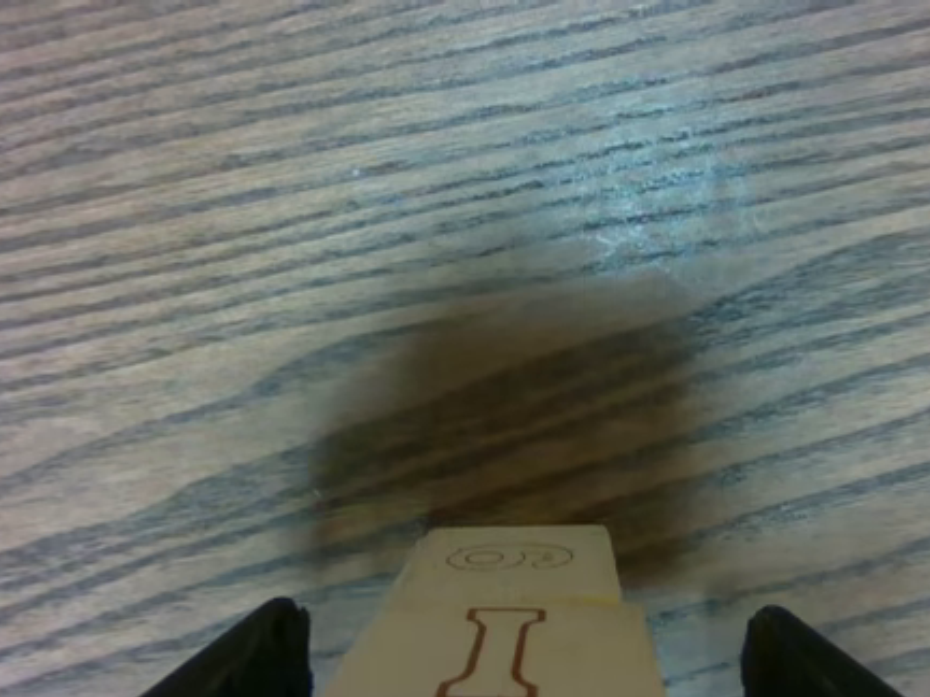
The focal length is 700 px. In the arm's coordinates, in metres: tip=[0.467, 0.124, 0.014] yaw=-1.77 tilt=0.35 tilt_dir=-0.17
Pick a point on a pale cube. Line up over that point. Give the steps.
Pale cube: pixel (496, 678)
Going straight down, the gripper lands at: (543, 588)
Offset right in the image ≈ -0.004 m
Offset up in the image ≈ 0.009 m (measured parallel to the ground, though from here the point appears below the landing spot)
Image right, in the arm's axes = (cos(yaw), sin(yaw)) = (cos(-1.77), sin(-1.77)) = (-0.198, -0.980)
Image up, in the arm's axes = (-sin(yaw), cos(yaw)) = (0.980, -0.198)
Move = offset right × image right + offset up × image up = -0.004 × (-0.198, -0.980) + 0.009 × (0.980, -0.198) = (0.010, 0.002) m
Target = tip + move = (0.467, 0.124) + (0.010, 0.002) = (0.477, 0.126) m
Length of the move = √(0.010² + 0.002²) = 0.010 m
Lined up before the move (within 0.02 m)? 0.010 < 0.02, so yes
